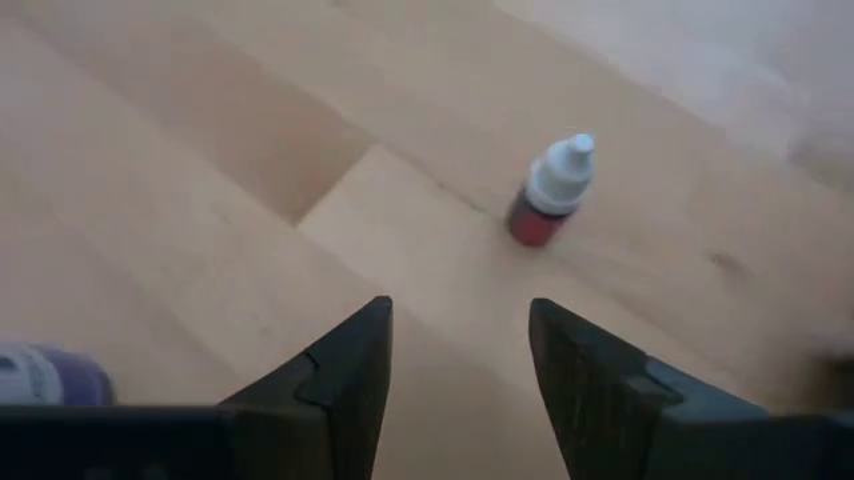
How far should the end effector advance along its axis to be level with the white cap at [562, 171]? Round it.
0.03 m
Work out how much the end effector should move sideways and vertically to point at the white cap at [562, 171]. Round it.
right by 0.03 m, up by 0.03 m
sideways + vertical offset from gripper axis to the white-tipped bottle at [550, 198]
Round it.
right by 0.03 m, up by 0.02 m
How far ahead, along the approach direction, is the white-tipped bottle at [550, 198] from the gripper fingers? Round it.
0.03 m
